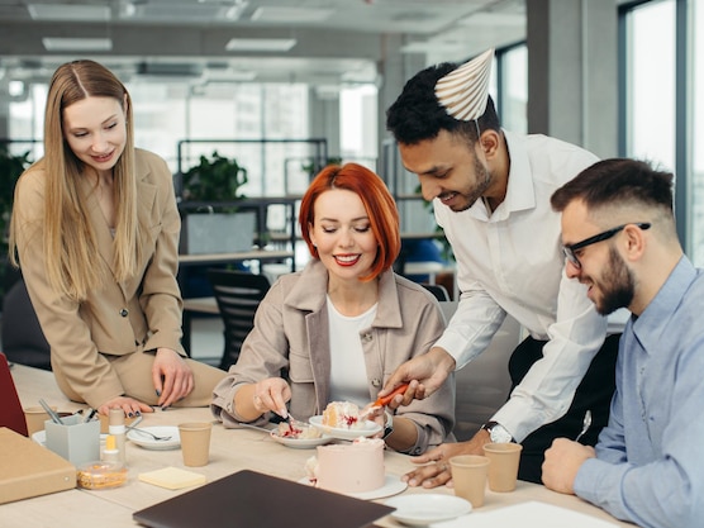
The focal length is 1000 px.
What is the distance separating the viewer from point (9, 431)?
205 cm

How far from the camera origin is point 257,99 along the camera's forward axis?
8856 millimetres

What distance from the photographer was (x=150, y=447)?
2153mm

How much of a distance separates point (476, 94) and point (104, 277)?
121 cm

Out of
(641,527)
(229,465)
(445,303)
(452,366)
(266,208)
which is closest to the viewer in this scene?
(641,527)

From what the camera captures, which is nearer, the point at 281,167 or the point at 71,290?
the point at 71,290

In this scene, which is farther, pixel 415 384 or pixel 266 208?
pixel 266 208

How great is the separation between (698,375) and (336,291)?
117 centimetres

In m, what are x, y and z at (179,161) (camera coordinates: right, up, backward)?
(-1.45, 0.86, -8.36)

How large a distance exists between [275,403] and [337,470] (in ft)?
1.59

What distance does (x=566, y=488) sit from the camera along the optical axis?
1779mm

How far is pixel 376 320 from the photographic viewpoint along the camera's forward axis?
2.53m

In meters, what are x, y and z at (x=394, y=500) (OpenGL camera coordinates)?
(0.07, -0.40, -1.70)

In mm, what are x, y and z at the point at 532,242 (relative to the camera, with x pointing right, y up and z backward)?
(441, 53, -2432)

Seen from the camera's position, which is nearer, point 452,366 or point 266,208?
point 452,366

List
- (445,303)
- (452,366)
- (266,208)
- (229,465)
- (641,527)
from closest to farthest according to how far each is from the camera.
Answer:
1. (641,527)
2. (229,465)
3. (452,366)
4. (445,303)
5. (266,208)

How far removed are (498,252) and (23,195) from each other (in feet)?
4.26

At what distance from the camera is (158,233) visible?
2.99 m

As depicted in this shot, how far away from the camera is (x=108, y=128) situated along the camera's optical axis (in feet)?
8.88

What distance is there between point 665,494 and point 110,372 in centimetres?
166

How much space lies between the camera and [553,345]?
227 cm

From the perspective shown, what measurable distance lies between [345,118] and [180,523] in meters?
7.56

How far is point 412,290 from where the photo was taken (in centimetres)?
261
